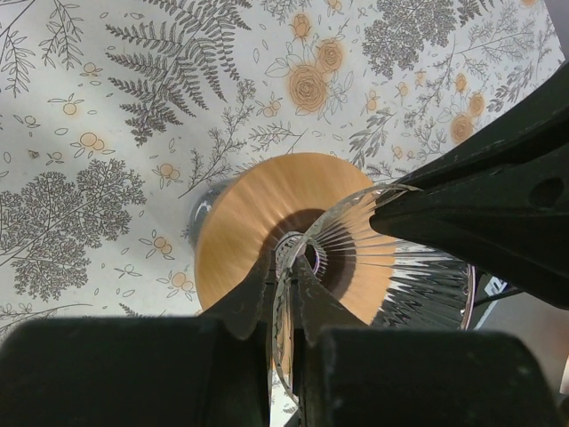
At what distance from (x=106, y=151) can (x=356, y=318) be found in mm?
254

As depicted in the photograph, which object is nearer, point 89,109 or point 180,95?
point 89,109

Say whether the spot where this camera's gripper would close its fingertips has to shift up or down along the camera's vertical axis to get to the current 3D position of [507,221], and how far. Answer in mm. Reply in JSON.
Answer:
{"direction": "up", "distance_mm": 18}

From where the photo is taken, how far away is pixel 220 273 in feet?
0.55

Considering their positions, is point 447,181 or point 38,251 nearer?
point 447,181

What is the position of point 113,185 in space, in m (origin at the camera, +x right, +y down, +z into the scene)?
(-0.135, -0.025, 0.270)

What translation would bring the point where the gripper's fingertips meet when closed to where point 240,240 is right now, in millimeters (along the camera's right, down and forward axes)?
(-20, -8, 21)

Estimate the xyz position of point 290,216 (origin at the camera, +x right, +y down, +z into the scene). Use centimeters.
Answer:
(0.2, 0.0, 17.8)

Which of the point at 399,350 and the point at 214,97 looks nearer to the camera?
the point at 399,350

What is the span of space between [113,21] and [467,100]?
394 mm

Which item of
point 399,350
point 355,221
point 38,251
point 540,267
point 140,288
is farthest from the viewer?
point 140,288

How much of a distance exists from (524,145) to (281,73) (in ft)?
0.84

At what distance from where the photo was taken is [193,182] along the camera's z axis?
11.69 inches

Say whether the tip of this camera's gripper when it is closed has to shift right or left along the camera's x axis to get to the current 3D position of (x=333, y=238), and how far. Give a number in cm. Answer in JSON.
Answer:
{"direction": "right", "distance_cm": 2.8}

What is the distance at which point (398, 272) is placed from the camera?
0.19 metres

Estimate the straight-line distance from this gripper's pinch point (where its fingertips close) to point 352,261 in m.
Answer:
0.06

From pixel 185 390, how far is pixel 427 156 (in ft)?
1.38

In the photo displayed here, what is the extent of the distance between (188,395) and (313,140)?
0.32m

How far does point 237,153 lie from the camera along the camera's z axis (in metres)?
0.31

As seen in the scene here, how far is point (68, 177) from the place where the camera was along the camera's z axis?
257 millimetres

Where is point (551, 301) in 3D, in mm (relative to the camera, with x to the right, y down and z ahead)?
(92, 29, 119)

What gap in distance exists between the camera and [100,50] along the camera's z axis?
0.26 metres

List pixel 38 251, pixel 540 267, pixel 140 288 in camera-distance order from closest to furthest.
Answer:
1. pixel 540 267
2. pixel 38 251
3. pixel 140 288

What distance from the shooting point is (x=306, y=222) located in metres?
0.18

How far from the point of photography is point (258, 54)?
1.011 feet

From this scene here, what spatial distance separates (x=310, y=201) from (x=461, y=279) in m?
0.08

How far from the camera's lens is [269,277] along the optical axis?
0.386 ft
